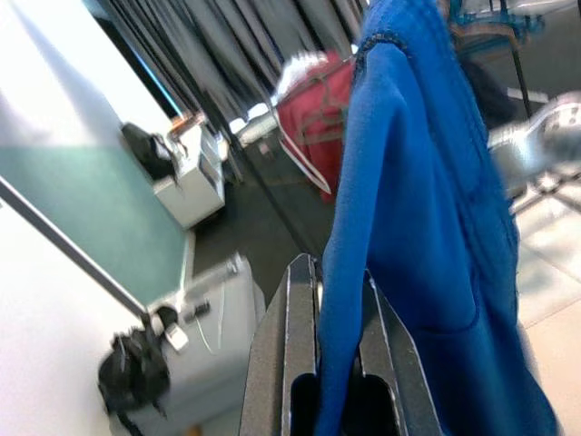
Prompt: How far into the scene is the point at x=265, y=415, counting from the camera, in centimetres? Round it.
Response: Close to 6 centimetres.

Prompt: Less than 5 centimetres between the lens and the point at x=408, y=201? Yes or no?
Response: no

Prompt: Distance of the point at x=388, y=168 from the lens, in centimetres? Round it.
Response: The camera is 9 centimetres from the point at x=388, y=168.

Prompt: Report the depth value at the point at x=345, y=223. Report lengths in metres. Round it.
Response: Roughly 0.07 metres from the viewpoint.

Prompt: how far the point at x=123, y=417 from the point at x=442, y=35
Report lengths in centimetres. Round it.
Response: ~123 centimetres

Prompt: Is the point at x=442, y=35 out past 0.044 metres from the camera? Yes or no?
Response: yes

